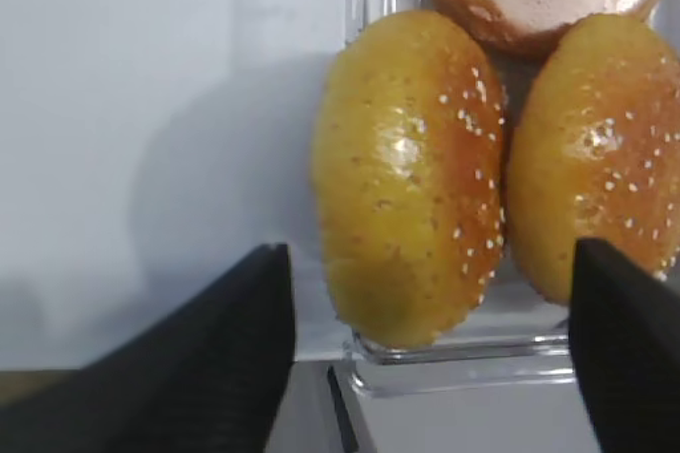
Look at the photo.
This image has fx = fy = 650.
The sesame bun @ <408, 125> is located 0.045 m from the end effector's fingertips.
